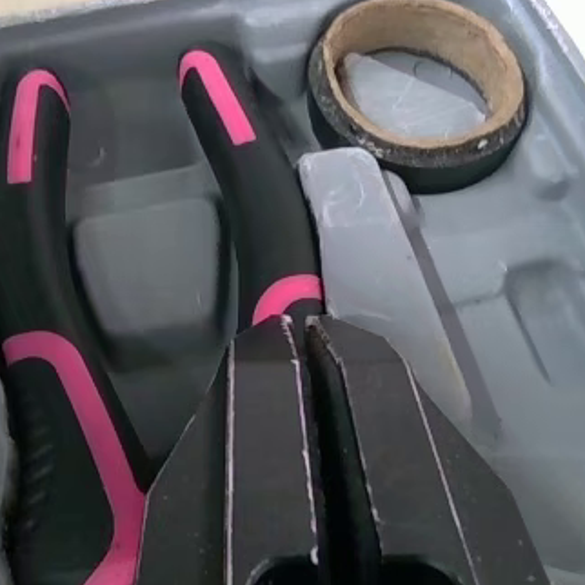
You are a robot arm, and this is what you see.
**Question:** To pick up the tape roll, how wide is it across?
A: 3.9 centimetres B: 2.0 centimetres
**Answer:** A

